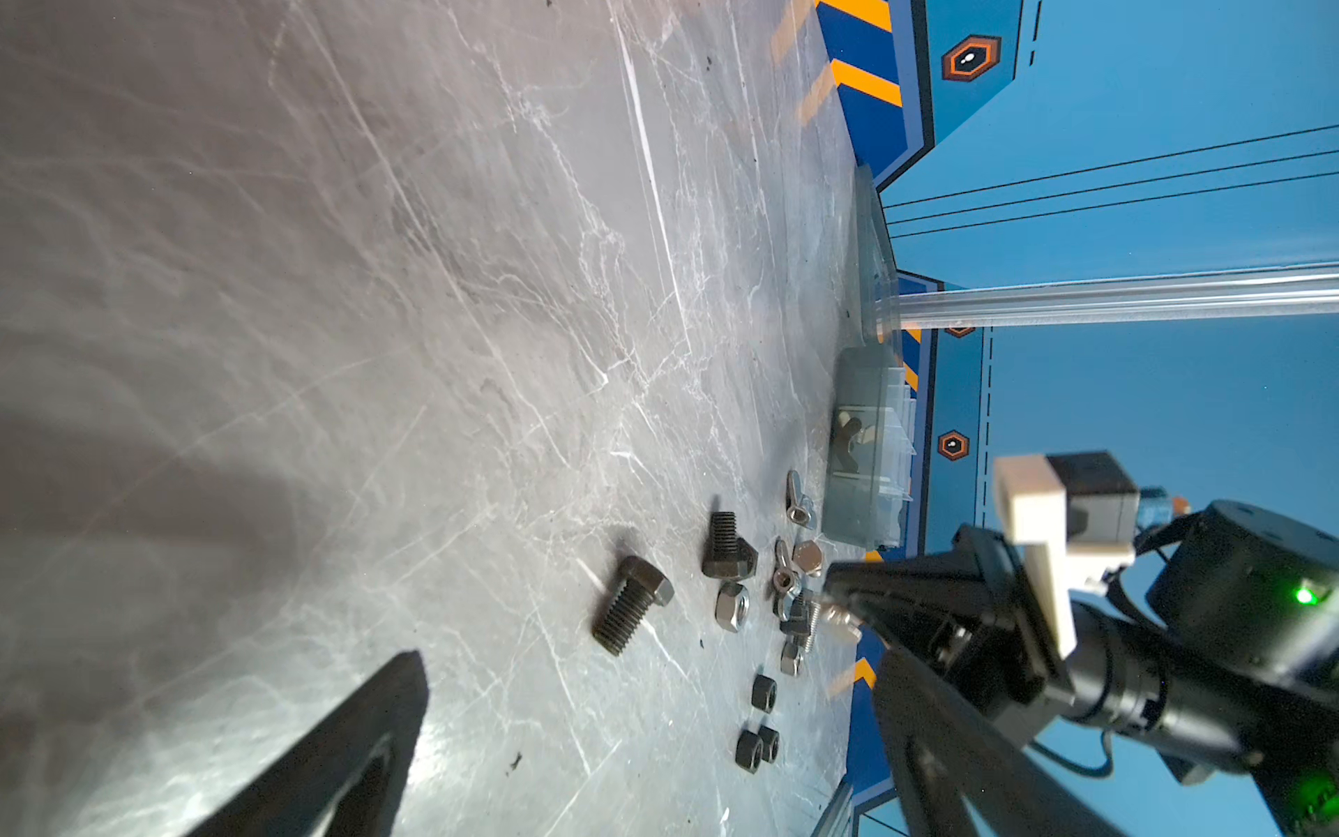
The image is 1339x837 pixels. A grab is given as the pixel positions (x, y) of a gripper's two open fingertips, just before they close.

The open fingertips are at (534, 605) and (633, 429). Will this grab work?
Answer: No

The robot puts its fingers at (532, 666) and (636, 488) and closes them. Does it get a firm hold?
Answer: No

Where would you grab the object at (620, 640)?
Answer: [[585, 708], [643, 508]]

